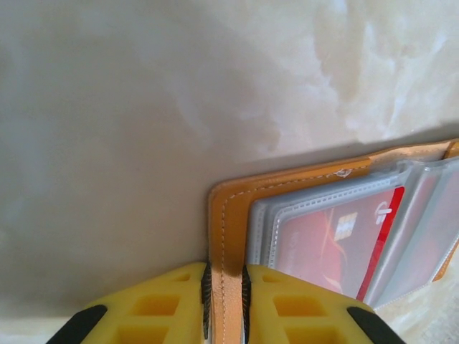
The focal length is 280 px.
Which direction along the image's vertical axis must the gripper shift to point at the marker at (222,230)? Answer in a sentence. I can't find the marker in this picture.
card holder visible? yes
